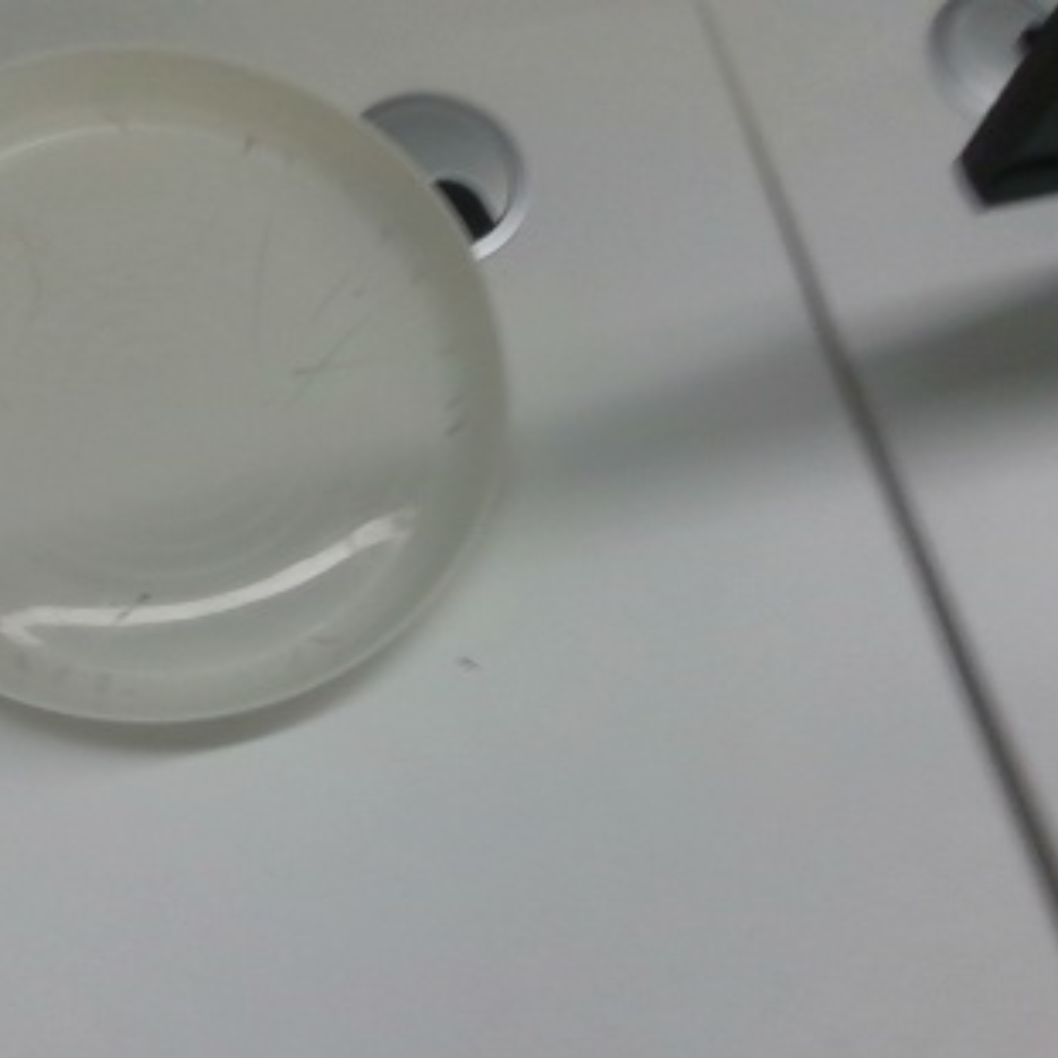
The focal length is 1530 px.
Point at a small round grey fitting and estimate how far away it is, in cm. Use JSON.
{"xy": [450, 137], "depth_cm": 45.2}
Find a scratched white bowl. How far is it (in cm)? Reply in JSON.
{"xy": [141, 403], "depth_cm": 40.9}
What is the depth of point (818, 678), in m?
0.418
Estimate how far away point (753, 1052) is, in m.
0.382
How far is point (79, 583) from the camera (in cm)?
39.2
